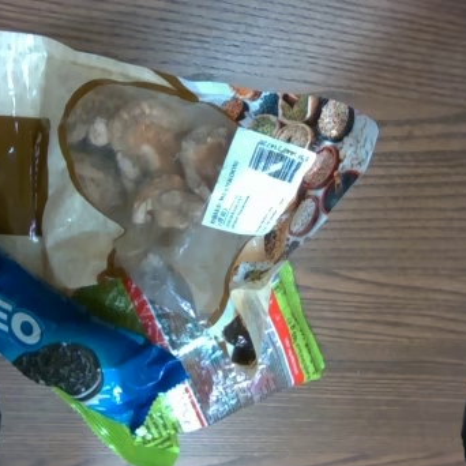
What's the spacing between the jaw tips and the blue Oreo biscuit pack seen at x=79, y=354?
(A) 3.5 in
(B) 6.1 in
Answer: B
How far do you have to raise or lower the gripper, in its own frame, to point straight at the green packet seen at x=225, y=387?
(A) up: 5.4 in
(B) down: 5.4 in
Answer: B
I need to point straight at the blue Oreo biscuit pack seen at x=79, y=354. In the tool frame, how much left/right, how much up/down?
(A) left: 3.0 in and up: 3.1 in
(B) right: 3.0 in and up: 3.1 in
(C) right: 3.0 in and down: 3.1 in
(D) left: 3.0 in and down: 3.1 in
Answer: D
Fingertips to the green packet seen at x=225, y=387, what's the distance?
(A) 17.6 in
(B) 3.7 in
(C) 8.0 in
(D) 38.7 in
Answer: C
